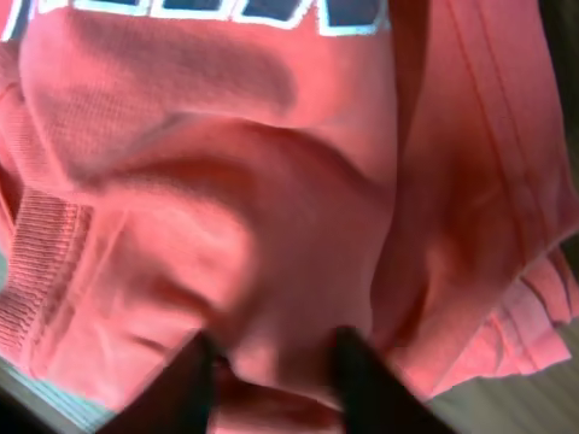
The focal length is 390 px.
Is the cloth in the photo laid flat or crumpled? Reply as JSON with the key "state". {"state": "crumpled"}
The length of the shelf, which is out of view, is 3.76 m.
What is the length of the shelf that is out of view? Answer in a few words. 3.76 m
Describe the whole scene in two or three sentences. A coral-red garment lies in a rumpled heap, filling most of the view. Part of a dark print with white outlines shows at the top, and a ribbed band is visible on the left. Two blurry dark shapes, probably the gripper's fingertips, reach in at the bottom edge.
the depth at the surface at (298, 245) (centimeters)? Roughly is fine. 8
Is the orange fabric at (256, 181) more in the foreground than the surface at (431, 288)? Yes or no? Yes.
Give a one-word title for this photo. Laundry
